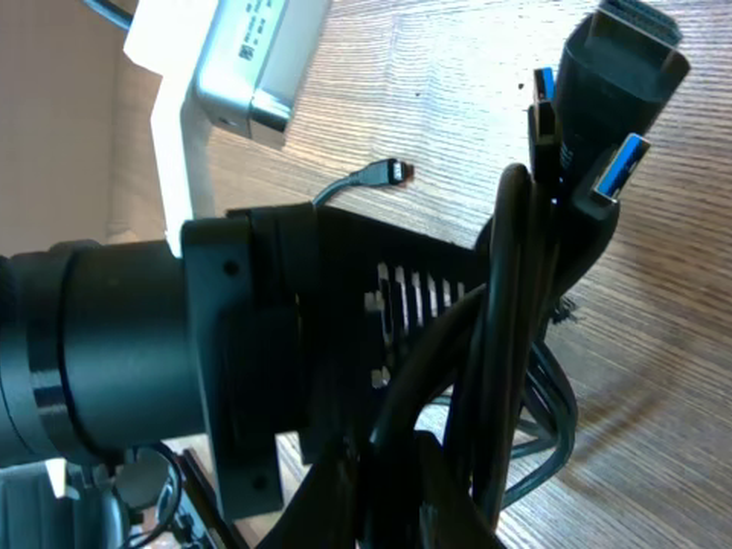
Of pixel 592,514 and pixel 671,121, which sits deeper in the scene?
pixel 592,514
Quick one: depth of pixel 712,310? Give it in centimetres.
approx. 16 cm
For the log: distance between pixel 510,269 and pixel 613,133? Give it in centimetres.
approx. 4 cm
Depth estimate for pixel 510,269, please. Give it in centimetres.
approx. 10 cm
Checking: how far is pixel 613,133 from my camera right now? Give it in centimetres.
approx. 10 cm
